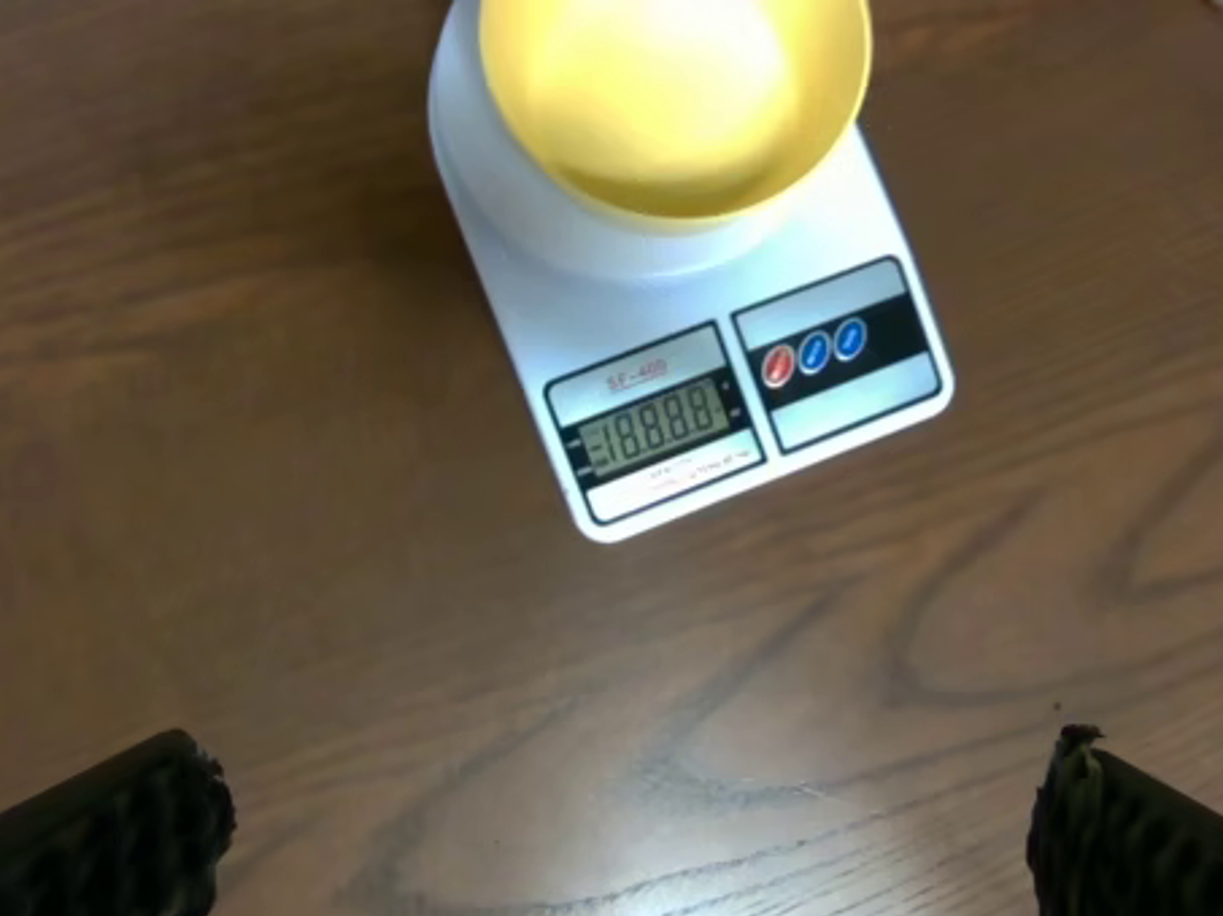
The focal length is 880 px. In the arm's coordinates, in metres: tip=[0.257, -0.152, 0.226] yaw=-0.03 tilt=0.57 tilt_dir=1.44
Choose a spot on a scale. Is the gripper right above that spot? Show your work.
Scale: pixel (724, 349)
Where the gripper would land: (592, 647)
Gap right in the picture: about 0.046 m
Gap up in the picture: about 0.107 m
Picture right, in the arm's axes = (cos(yaw), sin(yaw)) = (cos(-0.03), sin(-0.03)) = (1.000, -0.030)
Picture up, in the arm's axes = (-sin(yaw), cos(yaw)) = (0.030, 1.000)
Move = gap right * picture right + gap up * picture up = 0.046 * (1.000, -0.030) + 0.107 * (0.030, 1.000) = (0.049, 0.106) m
Target = tip + move = (0.257, -0.152) + (0.049, 0.106) = (0.306, -0.046) m
Length of the move = sqrt(0.049^2 + 0.106^2) = 0.117 m
Lined up (within 0.02 m)? 0.117 >= 0.02, so no
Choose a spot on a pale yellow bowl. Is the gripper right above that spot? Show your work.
Pale yellow bowl: pixel (676, 104)
Where the gripper would land: (592, 647)
Gap right in the picture: about 0.024 m
Gap up in the picture: about 0.186 m
Picture right, in the arm's axes = (cos(yaw), sin(yaw)) = (cos(-0.03), sin(-0.03)) = (1.000, -0.030)
Picture up, in the arm's axes = (-sin(yaw), cos(yaw)) = (0.030, 1.000)
Move = gap right * picture right + gap up * picture up = 0.024 * (1.000, -0.030) + 0.186 * (0.030, 1.000) = (0.030, 0.185) m
Target = tip + move = (0.257, -0.152) + (0.030, 0.185) = (0.287, 0.033) m
Length of the move = sqrt(0.030^2 + 0.185^2) = 0.187 m
Lined up (within 0.02 m)? 0.187 >= 0.02, so no
